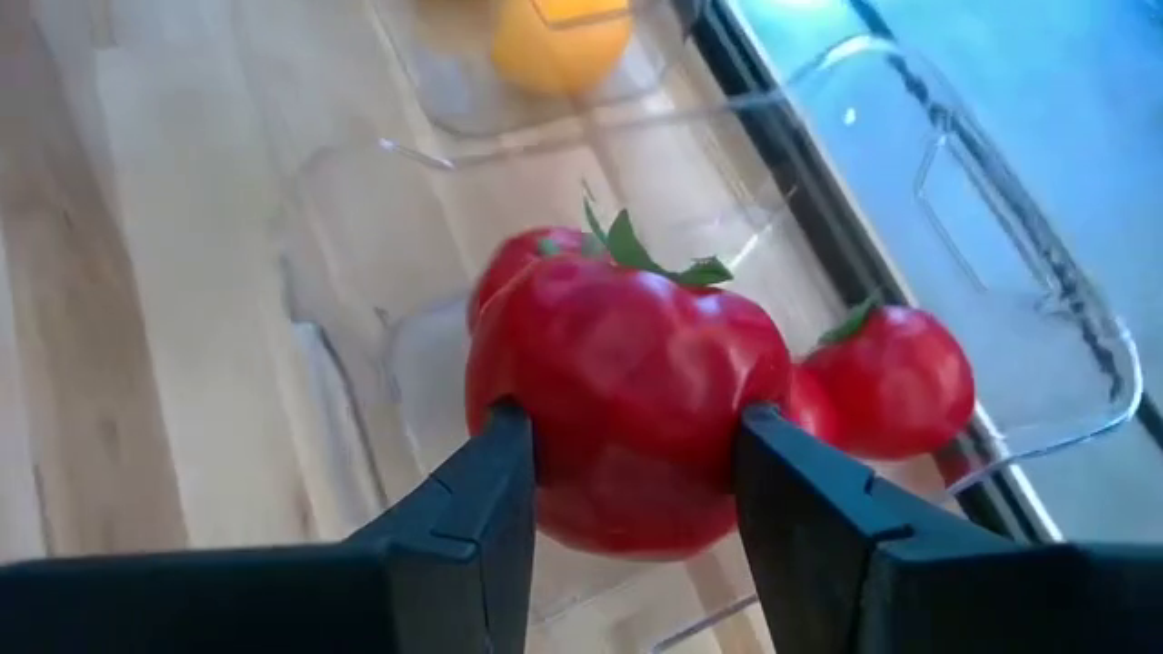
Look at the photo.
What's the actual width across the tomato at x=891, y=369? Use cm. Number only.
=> 5.6
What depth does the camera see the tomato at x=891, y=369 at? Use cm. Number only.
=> 23.3
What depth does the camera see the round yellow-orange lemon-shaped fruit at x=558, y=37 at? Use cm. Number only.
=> 29.7
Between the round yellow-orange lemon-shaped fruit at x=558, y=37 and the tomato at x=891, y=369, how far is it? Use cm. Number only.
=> 22.2
